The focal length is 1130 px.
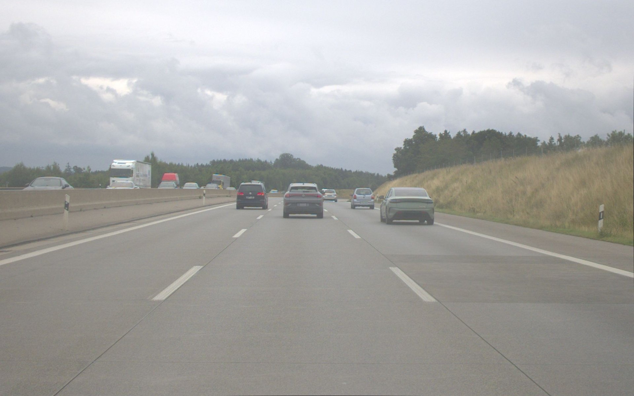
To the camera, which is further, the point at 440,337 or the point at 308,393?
the point at 440,337

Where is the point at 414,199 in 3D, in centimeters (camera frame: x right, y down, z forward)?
(374, 19, 4230)

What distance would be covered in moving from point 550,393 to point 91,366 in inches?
146

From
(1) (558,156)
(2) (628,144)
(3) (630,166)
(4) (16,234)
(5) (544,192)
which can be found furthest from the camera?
(1) (558,156)

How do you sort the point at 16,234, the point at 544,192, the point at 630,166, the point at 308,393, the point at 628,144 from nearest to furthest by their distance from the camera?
the point at 308,393
the point at 16,234
the point at 630,166
the point at 628,144
the point at 544,192

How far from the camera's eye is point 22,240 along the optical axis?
27629 mm

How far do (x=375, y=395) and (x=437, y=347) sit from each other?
2.45 m

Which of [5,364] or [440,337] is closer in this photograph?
[5,364]

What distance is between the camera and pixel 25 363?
9.53 meters

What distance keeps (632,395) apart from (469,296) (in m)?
7.07

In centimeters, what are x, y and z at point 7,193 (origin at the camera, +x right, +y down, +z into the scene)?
(-923, -2, 3401)

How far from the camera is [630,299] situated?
15.3 metres

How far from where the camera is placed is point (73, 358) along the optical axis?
9.67 m

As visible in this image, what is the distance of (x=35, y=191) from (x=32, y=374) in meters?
29.3

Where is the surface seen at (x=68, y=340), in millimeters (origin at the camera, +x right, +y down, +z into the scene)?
(-2344, 1385, 10757)

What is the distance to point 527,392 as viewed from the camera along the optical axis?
8.33 meters

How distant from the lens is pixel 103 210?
46.7m

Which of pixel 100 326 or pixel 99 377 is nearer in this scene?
pixel 99 377

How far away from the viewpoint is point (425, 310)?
13726mm

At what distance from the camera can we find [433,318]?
12.8 meters

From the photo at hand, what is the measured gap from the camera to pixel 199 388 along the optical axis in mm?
8450

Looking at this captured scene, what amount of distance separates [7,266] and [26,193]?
1695 centimetres

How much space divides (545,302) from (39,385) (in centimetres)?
798
